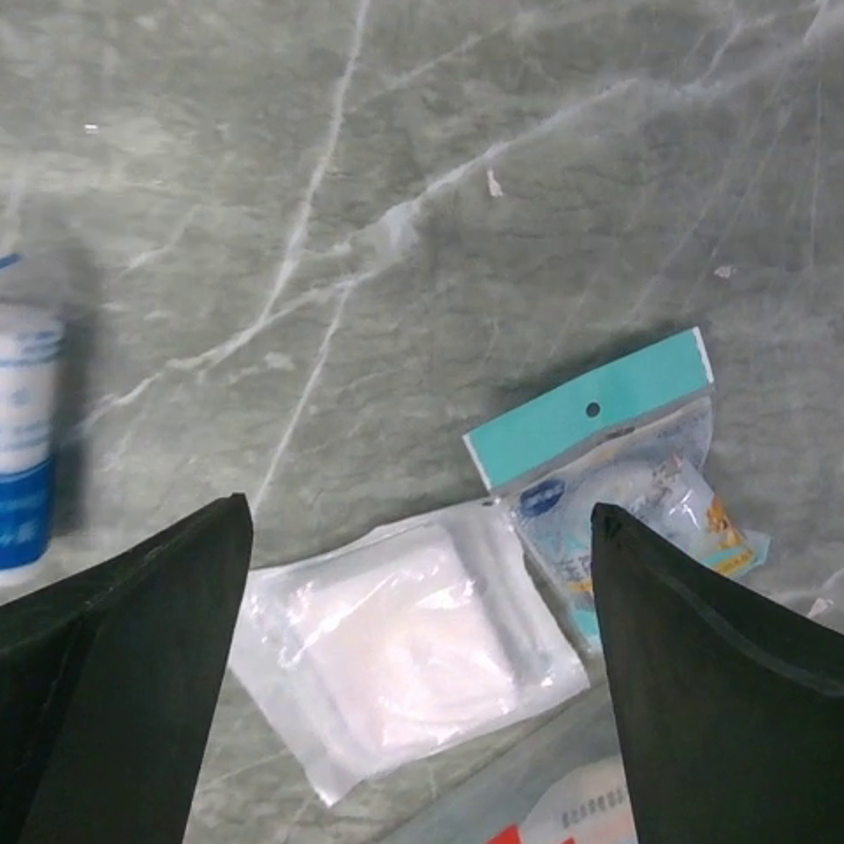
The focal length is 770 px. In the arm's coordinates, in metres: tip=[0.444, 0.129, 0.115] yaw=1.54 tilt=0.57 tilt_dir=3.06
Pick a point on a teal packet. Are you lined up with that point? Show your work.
Teal packet: at (603, 443)
Where the gripper would land: (419, 383)
Error right in the image ≈ 0.059 m
Error up in the image ≈ -0.019 m
Image right, in the arm's axes = (cos(yaw), sin(yaw)) = (cos(1.54), sin(1.54)) = (0.031, 1.000)
Image up, in the arm's axes = (-sin(yaw), cos(yaw)) = (-1.000, 0.031)
Move = error right * image right + error up * image up = 0.059 * (0.031, 1.000) + (-0.019) * (-1.000, 0.031) = (0.021, 0.058) m
New position = tip + move = (0.444, 0.129) + (0.021, 0.058) = (0.465, 0.187) m
Distance to move = sqrt(0.021^2 + 0.058^2) = 0.062 m
Lined up (within 0.02 m)? 0.062 >= 0.02, so no
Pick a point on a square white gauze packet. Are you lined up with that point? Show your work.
Square white gauze packet: at (401, 651)
Where the gripper would land: (419, 383)
Error right in the image ≈ -0.007 m
Error up in the image ≈ -0.088 m
Image right, in the arm's axes = (cos(yaw), sin(yaw)) = (cos(1.54), sin(1.54)) = (0.031, 1.000)
Image up, in the arm's axes = (-sin(yaw), cos(yaw)) = (-1.000, 0.031)
Move = error right * image right + error up * image up = -0.007 * (0.031, 1.000) + (-0.088) * (-1.000, 0.031) = (0.088, -0.010) m
New position = tip + move = (0.444, 0.129) + (0.088, -0.010) = (0.532, 0.119) m
Distance to move = sqrt(0.088^2 + (-0.010)^2) = 0.089 m
Lined up (within 0.02 m)? 0.089 >= 0.02, so no
